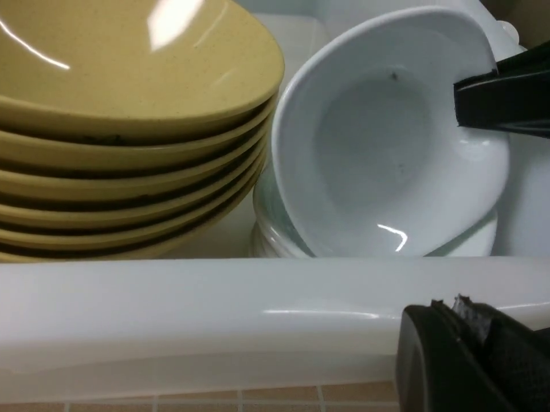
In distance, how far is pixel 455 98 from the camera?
246 millimetres

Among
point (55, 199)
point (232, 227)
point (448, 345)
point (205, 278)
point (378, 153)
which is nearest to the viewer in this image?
point (448, 345)

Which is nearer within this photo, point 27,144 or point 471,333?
point 471,333

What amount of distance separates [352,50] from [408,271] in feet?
0.30

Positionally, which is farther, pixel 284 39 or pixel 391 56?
pixel 284 39

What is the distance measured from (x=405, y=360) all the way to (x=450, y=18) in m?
0.15

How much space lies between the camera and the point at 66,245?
235mm

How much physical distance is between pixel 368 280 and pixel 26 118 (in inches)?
5.31

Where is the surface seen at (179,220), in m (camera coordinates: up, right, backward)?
(-0.007, -0.047, -0.251)

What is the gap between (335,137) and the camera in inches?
9.61

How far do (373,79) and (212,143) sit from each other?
7.7 centimetres

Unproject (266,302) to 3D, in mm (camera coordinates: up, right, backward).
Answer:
(-33, -3, -175)

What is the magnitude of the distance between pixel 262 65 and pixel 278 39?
1.004 ft

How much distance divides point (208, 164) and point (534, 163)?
0.603 feet

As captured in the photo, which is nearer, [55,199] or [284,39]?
[55,199]

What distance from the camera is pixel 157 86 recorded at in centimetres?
33.8

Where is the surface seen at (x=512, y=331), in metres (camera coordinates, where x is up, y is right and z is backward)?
(-0.024, 0.046, -0.102)

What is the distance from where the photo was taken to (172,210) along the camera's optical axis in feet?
0.81

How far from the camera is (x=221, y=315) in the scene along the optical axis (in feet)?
0.56

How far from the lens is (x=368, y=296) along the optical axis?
7.25 inches

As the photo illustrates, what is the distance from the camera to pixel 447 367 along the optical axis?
0.09m

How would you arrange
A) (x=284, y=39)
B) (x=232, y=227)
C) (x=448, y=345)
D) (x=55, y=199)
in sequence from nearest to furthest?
(x=448, y=345), (x=55, y=199), (x=232, y=227), (x=284, y=39)

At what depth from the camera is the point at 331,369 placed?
10.99 inches
